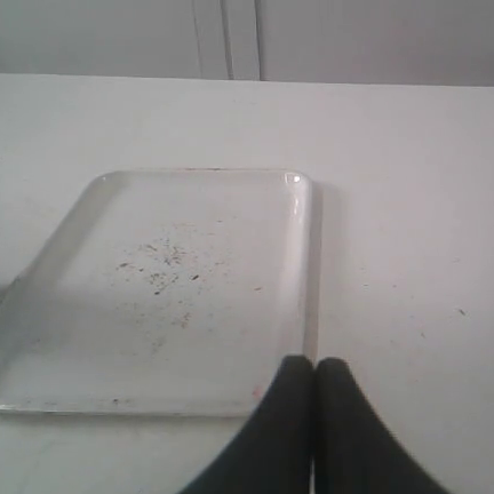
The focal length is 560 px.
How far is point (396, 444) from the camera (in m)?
0.08
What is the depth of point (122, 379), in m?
0.32
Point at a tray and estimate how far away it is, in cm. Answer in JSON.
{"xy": [159, 305], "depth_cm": 37.3}
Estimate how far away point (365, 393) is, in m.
0.32
